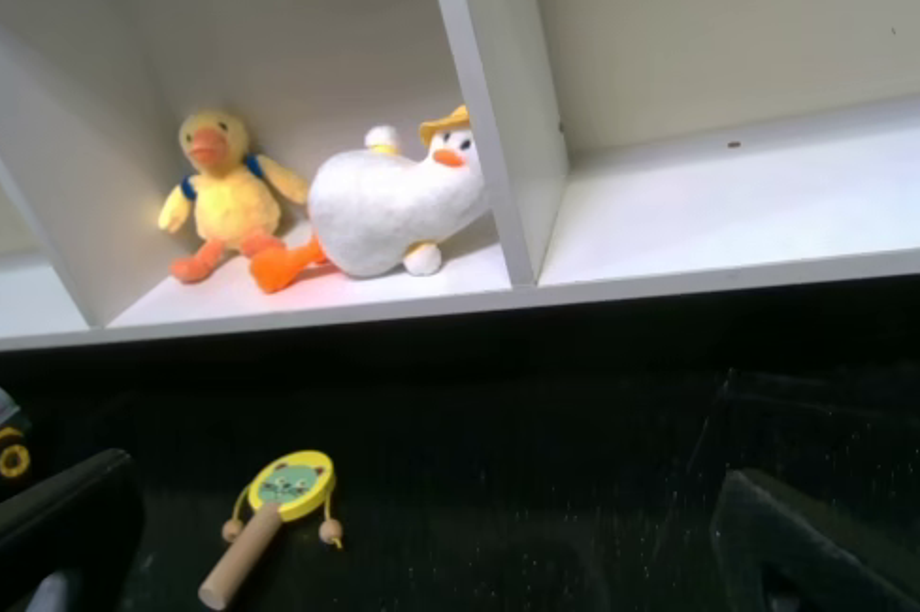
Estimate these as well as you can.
The white goose plush at x=391, y=204, left of the hand or right of it? Reply in plain English.
Answer:
Left, judging by the image.
I need to center on the small yellow rattle drum. Shift left or right? Reply in plain English.
Answer:
Left, no doubt.
If the end effector travels 0.4 m straight along where it's pointed, does it stop short of the white goose plush at x=391, y=204? Return a boolean.
Answer:
false
